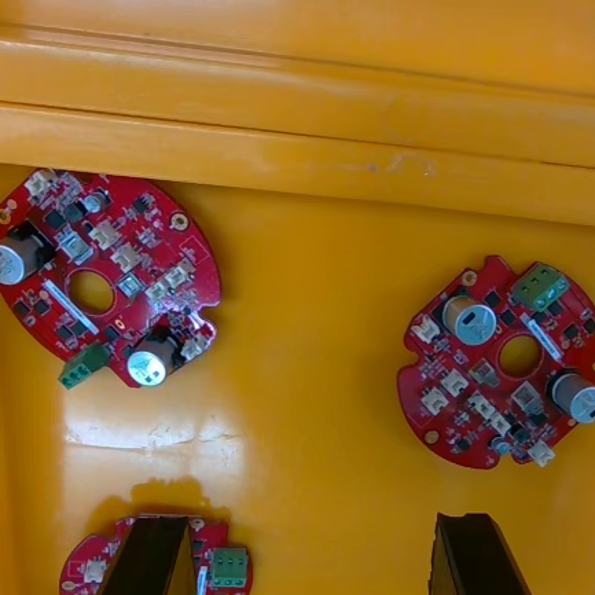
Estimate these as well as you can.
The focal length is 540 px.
- Depth to the green connector at [542, 286], please. Round it.
- 21 centimeters
- I need the width of the green connector at [542, 286]. Round it.
- 2 centimeters
- How far away from the viewer does the circuit board at [459, 403] sit? Round it.
- 22 centimeters
